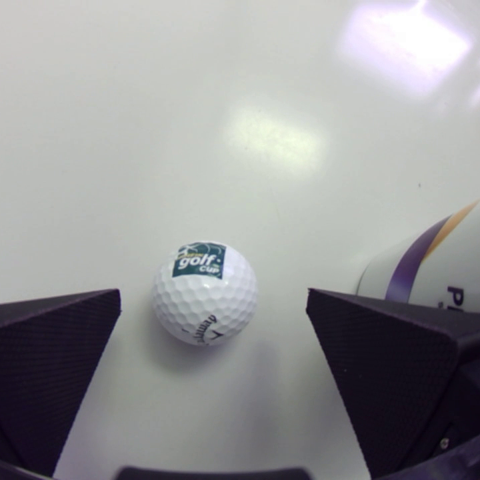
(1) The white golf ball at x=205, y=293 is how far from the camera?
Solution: Its depth is about 10.4 cm.
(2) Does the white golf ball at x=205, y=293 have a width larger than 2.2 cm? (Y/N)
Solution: Y.
